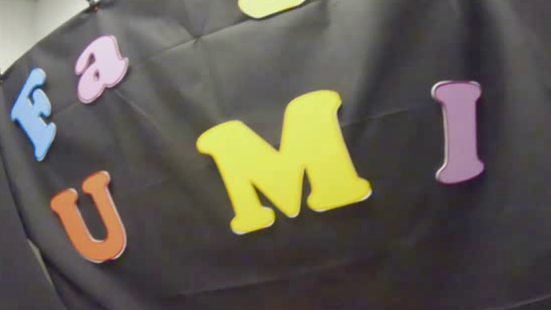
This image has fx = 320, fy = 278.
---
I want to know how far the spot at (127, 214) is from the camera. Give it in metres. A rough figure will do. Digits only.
0.88
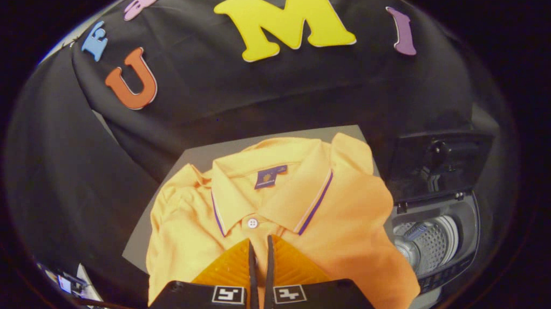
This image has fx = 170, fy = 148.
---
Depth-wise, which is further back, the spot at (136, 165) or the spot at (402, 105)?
spot at (136, 165)
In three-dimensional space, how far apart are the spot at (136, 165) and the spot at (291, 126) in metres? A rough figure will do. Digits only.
0.88
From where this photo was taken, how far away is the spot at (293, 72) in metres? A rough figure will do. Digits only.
0.50
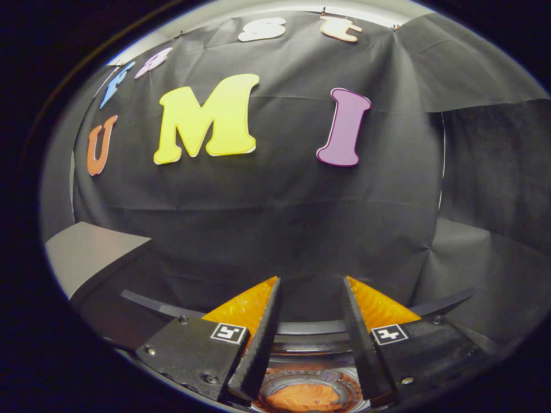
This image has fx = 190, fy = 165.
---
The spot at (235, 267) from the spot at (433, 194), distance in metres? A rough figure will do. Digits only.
0.62
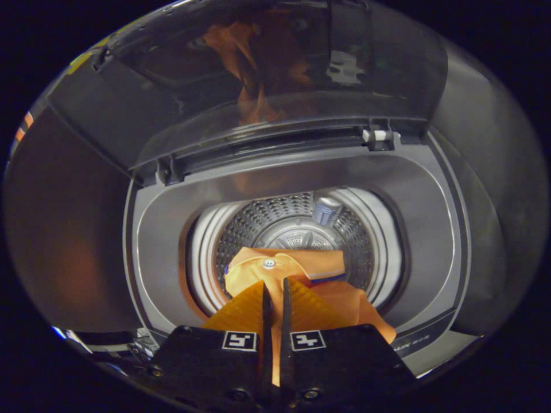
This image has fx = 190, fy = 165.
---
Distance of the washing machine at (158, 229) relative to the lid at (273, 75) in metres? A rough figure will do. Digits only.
0.22
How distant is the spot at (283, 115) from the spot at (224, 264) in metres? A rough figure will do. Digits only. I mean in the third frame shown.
0.47
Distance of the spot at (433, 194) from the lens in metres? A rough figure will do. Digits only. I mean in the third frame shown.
0.39
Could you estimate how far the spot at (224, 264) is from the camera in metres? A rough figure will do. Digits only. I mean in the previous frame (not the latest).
0.49
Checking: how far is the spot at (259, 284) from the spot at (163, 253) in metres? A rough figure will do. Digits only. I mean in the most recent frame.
0.14
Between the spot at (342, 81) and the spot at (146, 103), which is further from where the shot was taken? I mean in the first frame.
spot at (146, 103)
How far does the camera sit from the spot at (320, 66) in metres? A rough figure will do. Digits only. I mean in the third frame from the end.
0.48
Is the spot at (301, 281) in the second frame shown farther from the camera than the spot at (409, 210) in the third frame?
No.
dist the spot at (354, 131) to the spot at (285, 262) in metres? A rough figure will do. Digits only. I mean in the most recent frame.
0.16
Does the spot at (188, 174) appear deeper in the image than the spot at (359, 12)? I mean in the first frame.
Yes.
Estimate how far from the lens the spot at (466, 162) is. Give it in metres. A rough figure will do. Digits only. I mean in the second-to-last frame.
0.31
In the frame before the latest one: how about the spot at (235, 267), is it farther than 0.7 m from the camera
No.
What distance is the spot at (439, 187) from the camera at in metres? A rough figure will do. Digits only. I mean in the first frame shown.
0.71
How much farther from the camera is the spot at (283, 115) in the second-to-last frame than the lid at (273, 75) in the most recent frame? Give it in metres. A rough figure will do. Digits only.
0.27
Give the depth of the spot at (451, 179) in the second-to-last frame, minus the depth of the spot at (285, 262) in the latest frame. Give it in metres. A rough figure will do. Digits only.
0.21
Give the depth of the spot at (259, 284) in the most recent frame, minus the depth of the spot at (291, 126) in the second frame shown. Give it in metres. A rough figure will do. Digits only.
-0.52
